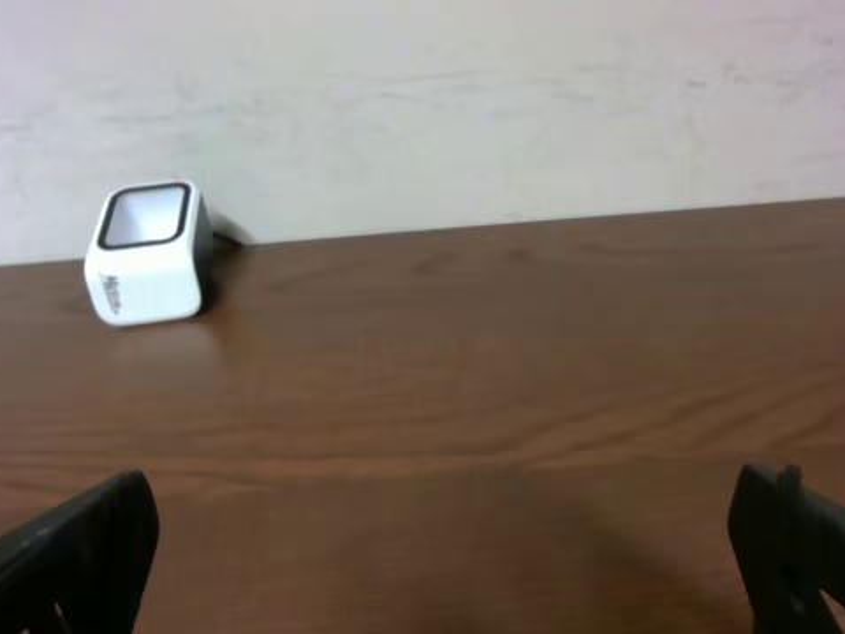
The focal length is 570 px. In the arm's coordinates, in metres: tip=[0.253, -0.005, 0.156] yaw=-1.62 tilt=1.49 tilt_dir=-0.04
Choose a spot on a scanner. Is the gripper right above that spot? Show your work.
Scanner: at (148, 252)
Spot straight below the gripper: below the image
Error right in the image ≈ -0.239 m
Error up in the image ≈ 0.352 m
Image right, in the arm's axes = (cos(yaw), sin(yaw)) = (cos(-1.62), sin(-1.62)) = (-0.049, -0.999)
Image up, in the arm's axes = (-sin(yaw), cos(yaw)) = (0.999, -0.049)
Move = error right × image right + error up × image up = -0.239 × (-0.049, -0.999) + 0.352 × (0.999, -0.049) = (0.363, 0.222) m
Target = tip + move = (0.253, -0.005) + (0.363, 0.222) = (0.616, 0.217) m
Length of the move = √(0.363² + 0.222²) = 0.426 m
Lined up (within 0.02 m)? 0.426 ≥ 0.02, so no
